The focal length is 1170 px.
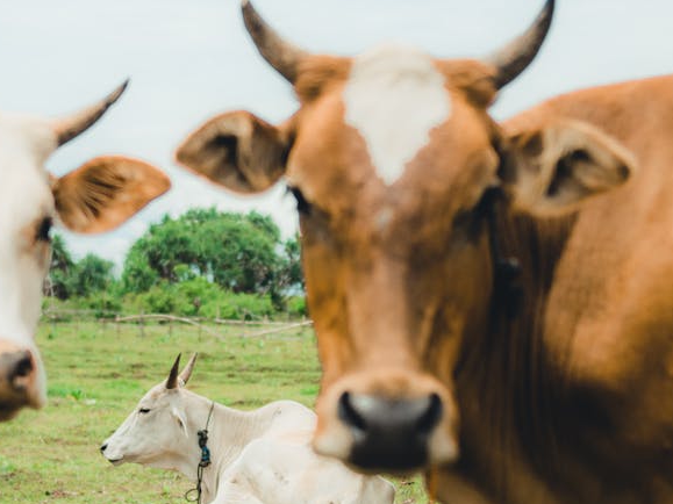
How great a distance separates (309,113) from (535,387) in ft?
3.21

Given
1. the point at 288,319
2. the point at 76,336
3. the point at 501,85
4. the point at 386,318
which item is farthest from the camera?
the point at 288,319

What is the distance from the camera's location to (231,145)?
318cm

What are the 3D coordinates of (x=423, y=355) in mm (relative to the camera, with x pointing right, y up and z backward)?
(203, -244, -2762)

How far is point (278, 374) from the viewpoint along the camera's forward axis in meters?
21.3

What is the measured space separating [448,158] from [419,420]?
65 cm

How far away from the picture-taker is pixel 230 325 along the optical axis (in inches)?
1417

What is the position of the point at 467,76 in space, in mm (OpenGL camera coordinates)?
(338, 456, -3122)

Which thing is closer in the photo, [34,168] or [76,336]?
[34,168]

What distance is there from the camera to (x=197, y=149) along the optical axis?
3.13 metres

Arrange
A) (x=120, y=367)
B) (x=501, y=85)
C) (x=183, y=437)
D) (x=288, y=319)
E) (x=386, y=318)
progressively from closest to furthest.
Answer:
(x=386, y=318), (x=501, y=85), (x=183, y=437), (x=120, y=367), (x=288, y=319)

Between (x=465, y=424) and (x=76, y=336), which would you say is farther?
(x=76, y=336)

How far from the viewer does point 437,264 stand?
2.81 meters

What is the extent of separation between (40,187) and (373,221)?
1.07 m

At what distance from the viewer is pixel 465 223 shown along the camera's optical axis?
9.46 feet

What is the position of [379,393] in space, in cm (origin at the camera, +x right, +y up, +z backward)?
(10, -31, -260)

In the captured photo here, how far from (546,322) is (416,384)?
70 cm

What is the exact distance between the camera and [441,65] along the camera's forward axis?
313cm

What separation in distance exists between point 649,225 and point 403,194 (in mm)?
691

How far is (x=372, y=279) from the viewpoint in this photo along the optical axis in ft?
8.98

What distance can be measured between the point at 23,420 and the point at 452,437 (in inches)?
477

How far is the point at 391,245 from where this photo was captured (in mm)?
2743

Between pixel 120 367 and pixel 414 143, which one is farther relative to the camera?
pixel 120 367
